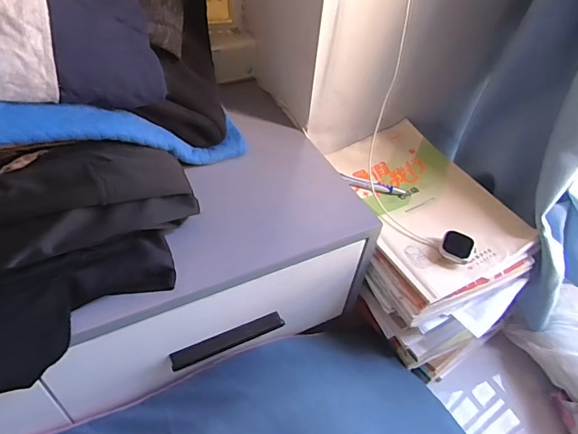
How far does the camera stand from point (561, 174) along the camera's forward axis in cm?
54.3

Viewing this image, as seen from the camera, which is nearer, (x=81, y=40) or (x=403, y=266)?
(x=81, y=40)

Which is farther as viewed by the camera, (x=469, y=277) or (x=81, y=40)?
(x=469, y=277)

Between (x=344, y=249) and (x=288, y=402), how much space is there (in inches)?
7.63

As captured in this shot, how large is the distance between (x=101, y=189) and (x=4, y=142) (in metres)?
0.094

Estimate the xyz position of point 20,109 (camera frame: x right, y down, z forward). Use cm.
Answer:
(-26.1, -10.4, 41.6)

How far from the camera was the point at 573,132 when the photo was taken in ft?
1.706

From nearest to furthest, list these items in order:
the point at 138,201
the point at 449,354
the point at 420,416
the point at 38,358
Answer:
the point at 38,358, the point at 138,201, the point at 420,416, the point at 449,354

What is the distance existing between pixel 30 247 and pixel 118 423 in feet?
0.722

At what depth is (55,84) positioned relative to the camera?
1.390ft

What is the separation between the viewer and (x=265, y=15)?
2.135ft

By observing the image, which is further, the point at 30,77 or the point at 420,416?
the point at 420,416

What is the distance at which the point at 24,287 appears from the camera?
0.377 meters

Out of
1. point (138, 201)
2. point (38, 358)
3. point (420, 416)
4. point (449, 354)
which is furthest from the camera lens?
point (449, 354)

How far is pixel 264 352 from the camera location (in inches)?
21.55

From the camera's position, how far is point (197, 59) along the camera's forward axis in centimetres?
61.4

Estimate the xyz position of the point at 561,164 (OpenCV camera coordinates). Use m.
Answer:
(0.348, -0.067, 0.539)

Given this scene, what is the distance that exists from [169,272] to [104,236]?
0.070 m

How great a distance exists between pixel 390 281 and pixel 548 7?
0.435 meters

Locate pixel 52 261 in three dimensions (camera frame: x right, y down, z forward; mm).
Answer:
(-216, 40, 390)

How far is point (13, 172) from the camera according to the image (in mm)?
412

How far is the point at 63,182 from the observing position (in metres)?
0.421

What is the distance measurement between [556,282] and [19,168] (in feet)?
2.217
